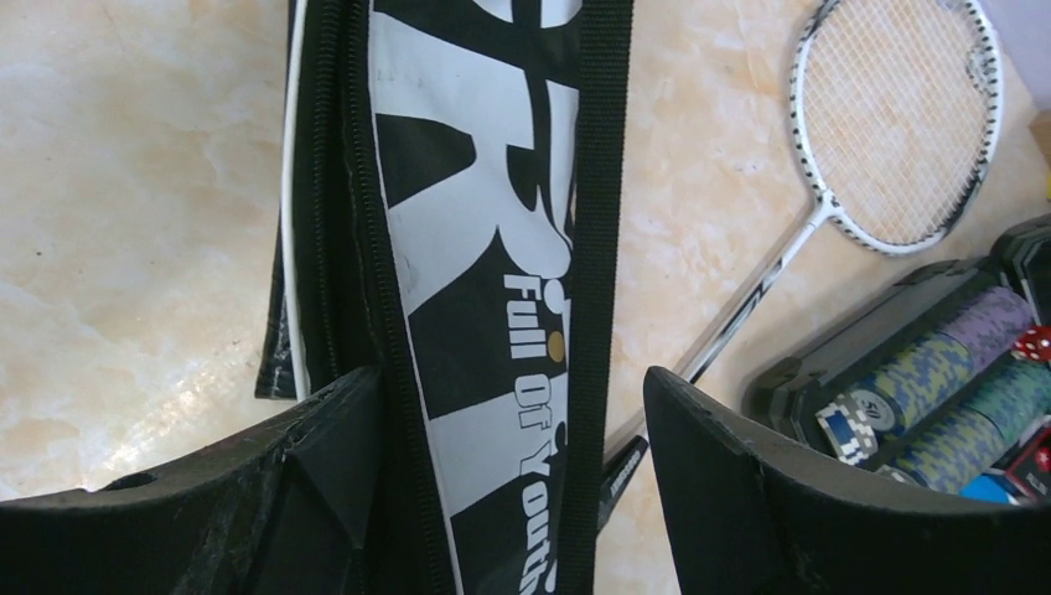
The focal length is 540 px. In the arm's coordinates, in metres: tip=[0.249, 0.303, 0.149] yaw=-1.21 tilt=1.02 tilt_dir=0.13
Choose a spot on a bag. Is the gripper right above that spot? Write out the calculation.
Bag: at (485, 248)
Spot straight below the gripper: (488, 373)
Offset right in the picture ≈ -0.001 m
Offset up in the picture ≈ 0.041 m
Picture right, in the arm's axes = (cos(yaw), sin(yaw)) = (cos(-1.21), sin(-1.21)) = (0.353, -0.936)
Picture up, in the arm's axes = (-sin(yaw), cos(yaw)) = (0.936, 0.353)
Move = offset right × picture right + offset up × picture up = -0.001 × (0.353, -0.936) + 0.041 × (0.936, 0.353) = (0.038, 0.015) m
Target = tip + move = (0.249, 0.303) + (0.038, 0.015) = (0.287, 0.318) m
Distance to move = √(0.038² + 0.015²) = 0.041 m
Lined up (within 0.02 m)? 0.041 ≥ 0.02, so no
